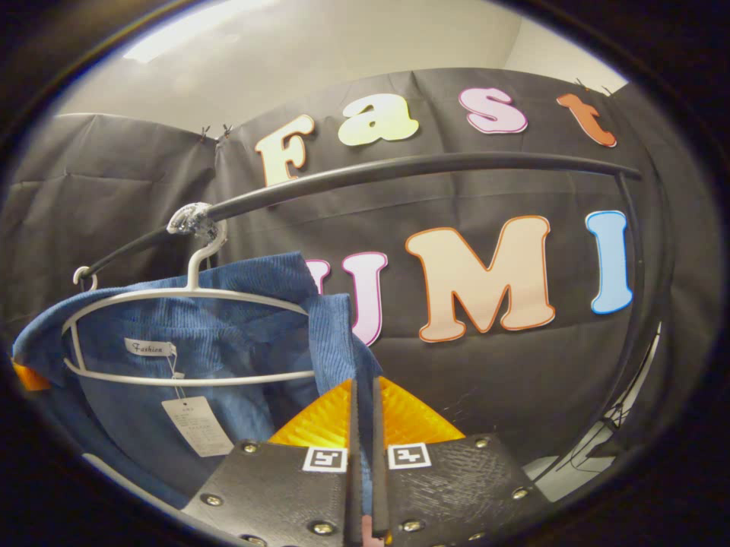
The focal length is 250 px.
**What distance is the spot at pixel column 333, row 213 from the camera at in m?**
0.673 metres.

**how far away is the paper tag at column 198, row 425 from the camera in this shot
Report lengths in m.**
0.126 metres.

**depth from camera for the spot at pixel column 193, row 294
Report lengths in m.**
0.152 metres.

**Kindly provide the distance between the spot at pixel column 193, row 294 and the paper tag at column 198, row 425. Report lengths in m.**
0.130 metres.

